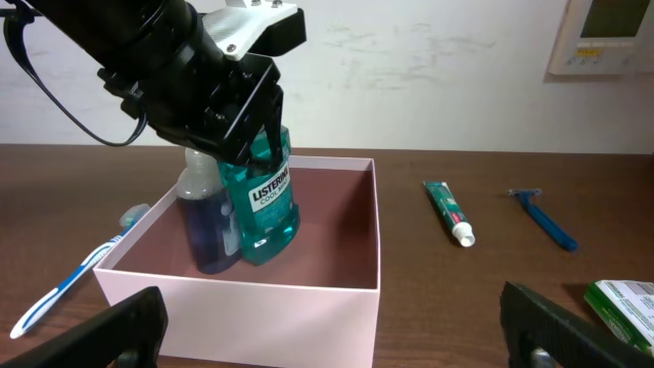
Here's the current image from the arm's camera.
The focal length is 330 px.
[request] Ignoring left-right and up-down, how far ahead of the fingers along the approach axis is the toothpaste tube at pixel 460,226?
1) 48.1 cm
2) 25.5 cm
[reply] 2
[request] How far is it from the fingertips to the mouthwash at pixel 260,189?
1) 46.8 cm
2) 4.5 cm
3) 9.8 cm
4) 21.4 cm
[reply] 4
[request] Align with the toothpaste tube at pixel 460,226: left or right?
1) right
2) left
[reply] 1
